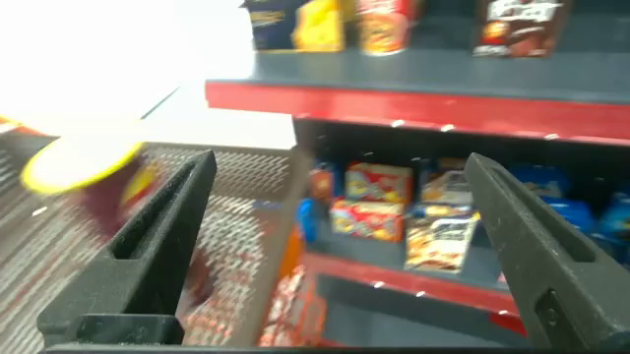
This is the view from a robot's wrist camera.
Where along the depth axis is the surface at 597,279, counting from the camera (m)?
0.074 m
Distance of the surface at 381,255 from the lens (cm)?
69.8 cm
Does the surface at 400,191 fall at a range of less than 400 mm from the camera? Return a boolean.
False
